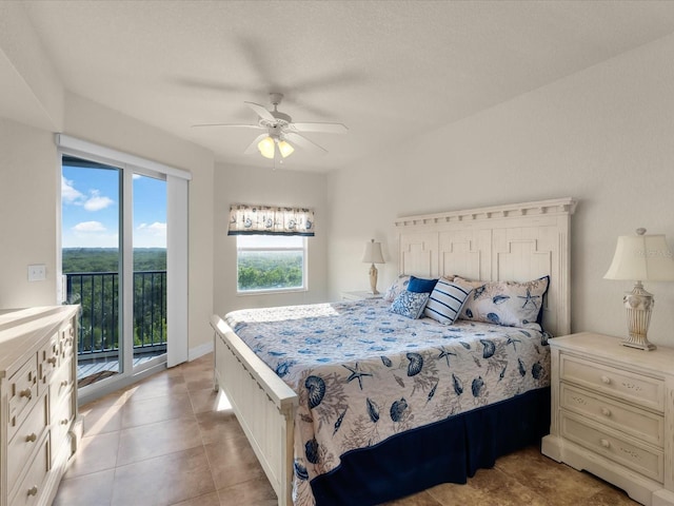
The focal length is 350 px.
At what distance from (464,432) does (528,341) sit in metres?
0.79

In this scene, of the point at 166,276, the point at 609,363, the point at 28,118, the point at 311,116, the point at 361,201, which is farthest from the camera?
the point at 361,201

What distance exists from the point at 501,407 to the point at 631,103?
2157 mm

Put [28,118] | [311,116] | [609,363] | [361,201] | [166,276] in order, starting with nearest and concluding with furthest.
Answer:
[609,363]
[28,118]
[311,116]
[166,276]
[361,201]

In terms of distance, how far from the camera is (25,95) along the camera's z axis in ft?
6.89

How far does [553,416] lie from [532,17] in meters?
2.44

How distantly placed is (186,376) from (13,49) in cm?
308

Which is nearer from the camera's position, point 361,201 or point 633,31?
point 633,31

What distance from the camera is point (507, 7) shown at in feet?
6.20

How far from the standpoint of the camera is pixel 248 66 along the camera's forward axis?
8.11 ft

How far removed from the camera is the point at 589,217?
2.55 metres

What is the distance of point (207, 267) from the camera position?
15.1 ft

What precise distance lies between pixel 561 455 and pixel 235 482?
80.2 inches

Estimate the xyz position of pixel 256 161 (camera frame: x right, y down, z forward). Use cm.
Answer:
(-117, -132, 516)

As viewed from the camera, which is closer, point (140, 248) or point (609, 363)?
point (609, 363)

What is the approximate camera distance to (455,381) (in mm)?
2100

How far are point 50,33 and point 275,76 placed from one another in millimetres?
1344

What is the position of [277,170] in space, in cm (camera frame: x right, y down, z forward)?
(-94, -131, 561)

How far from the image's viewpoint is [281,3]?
185 centimetres

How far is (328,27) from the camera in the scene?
2057 millimetres

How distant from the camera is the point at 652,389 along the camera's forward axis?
1869mm

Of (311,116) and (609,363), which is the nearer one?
(609,363)

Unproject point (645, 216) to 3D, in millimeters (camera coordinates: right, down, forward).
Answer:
(1969, -232, 2268)
